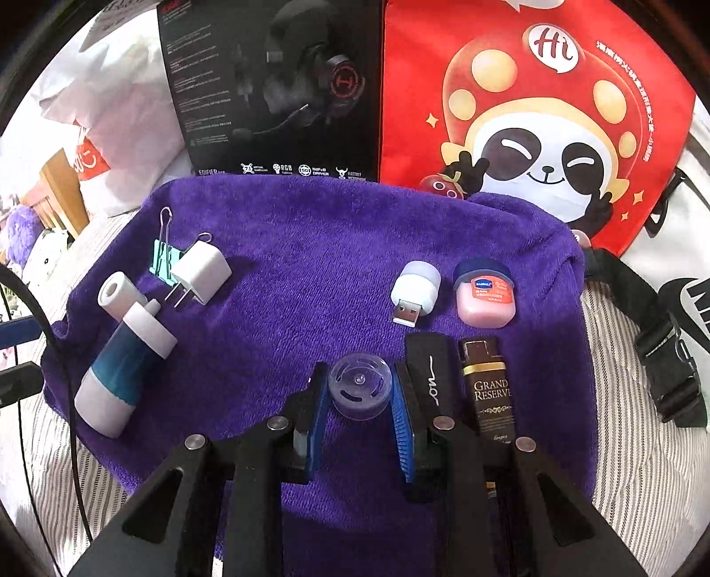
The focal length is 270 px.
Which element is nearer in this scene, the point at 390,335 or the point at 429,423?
the point at 429,423

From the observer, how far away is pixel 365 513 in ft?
0.30

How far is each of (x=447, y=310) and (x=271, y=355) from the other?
9.9 centimetres

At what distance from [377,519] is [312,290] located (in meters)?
0.12

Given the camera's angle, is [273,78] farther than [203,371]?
Yes

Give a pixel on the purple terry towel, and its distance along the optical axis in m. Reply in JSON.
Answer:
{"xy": [311, 249], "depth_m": 0.175}

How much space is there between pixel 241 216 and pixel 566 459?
0.25 meters

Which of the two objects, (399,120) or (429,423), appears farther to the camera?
(399,120)

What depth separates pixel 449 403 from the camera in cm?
10.8

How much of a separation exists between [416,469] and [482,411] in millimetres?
58

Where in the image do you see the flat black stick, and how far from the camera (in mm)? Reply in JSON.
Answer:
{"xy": [429, 371], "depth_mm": 117}

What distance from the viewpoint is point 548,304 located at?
13.2 centimetres

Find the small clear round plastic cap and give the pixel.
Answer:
(360, 385)

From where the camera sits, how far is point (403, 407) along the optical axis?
89mm

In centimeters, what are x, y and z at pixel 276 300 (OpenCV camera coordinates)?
(-4.9, -0.1, 15.4)

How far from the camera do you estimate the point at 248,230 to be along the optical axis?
0.19 meters

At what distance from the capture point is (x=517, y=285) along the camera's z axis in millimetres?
153

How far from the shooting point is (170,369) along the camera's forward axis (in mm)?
127

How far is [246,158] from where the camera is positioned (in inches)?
8.50

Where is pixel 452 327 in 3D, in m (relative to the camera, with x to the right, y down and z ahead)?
(0.050, 0.014, 0.142)
